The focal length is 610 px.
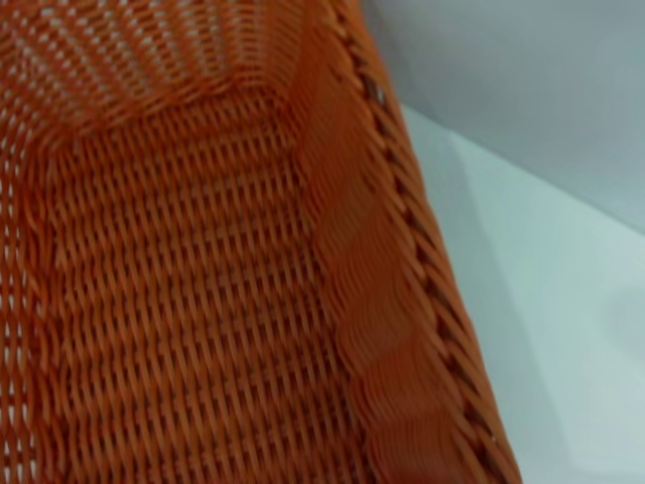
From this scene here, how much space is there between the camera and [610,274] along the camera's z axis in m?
0.309

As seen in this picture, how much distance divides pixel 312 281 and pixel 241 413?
0.071m

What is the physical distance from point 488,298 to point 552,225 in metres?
0.052

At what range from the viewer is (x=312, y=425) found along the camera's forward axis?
0.281m

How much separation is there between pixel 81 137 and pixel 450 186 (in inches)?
8.00

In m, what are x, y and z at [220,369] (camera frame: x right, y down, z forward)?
(-0.052, 0.060, 0.292)

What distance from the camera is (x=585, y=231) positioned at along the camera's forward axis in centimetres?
31.6

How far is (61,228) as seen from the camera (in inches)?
12.65

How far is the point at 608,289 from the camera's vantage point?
12.08 inches

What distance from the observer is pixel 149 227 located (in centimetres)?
31.8

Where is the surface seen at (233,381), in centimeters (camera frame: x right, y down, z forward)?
(-4.5, 6.5, 28.9)

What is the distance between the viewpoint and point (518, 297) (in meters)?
0.309

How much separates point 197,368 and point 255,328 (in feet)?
0.109

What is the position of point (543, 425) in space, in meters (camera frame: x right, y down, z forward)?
(0.101, 0.086, 0.290)

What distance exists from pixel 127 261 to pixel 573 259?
0.228 m

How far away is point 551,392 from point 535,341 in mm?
25

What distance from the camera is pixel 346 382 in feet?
0.934

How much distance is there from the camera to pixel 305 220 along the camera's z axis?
31.3 cm
